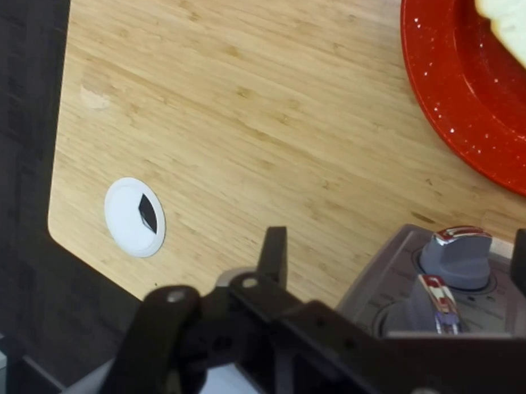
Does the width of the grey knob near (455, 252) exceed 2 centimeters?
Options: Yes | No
Yes
